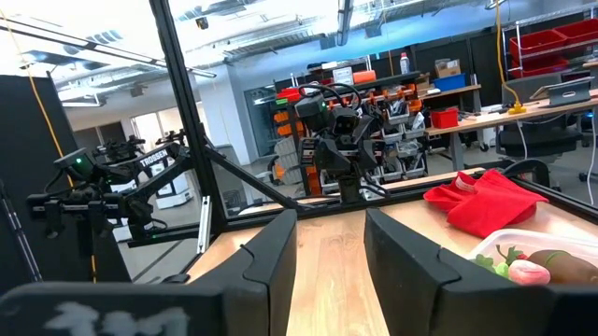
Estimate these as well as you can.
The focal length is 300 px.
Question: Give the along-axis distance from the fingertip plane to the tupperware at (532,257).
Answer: Something like 19.9 centimetres.

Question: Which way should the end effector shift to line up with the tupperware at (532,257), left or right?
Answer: That's right.

